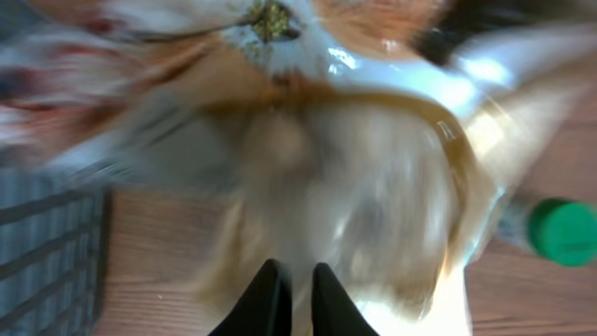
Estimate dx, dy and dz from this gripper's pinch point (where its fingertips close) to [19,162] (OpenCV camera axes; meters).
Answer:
(-0.183, -0.038, 0.101)

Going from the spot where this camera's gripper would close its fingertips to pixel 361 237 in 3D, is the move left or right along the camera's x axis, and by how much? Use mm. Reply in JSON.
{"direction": "right", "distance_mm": 73}

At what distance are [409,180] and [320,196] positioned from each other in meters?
0.108

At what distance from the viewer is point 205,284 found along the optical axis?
14.56 inches

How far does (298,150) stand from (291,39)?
0.419 ft

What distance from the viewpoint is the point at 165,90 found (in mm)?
331

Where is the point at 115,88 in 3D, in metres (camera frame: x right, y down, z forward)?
(-0.197, -0.086, 0.320)

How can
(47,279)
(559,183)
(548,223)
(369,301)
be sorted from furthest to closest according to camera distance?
(559,183) > (369,301) > (548,223) > (47,279)

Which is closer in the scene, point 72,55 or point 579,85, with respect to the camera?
point 72,55

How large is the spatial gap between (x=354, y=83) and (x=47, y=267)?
1.125 ft

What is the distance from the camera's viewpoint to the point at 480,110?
37.4 centimetres

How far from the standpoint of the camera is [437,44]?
0.362 meters

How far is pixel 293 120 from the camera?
1.152ft

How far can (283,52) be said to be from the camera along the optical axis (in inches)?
13.70

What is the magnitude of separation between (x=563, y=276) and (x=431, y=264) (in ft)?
0.633

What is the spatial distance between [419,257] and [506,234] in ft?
0.334

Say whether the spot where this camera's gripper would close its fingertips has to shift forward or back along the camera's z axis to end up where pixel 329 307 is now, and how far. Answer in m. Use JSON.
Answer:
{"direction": "back", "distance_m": 0.030}

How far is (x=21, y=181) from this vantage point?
20.0cm

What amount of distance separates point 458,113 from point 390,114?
0.289 ft

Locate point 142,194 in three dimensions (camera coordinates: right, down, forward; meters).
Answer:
(-0.186, 0.030, 0.357)

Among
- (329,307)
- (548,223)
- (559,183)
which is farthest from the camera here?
(559,183)

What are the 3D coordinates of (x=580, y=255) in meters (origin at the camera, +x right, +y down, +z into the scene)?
(0.286, 0.088, 0.305)

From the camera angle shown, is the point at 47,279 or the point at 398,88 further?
the point at 398,88

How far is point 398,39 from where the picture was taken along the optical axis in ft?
1.180

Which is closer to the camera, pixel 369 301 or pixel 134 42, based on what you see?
pixel 134 42

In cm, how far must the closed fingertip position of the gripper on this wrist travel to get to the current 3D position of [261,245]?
27.2

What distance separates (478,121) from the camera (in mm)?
375
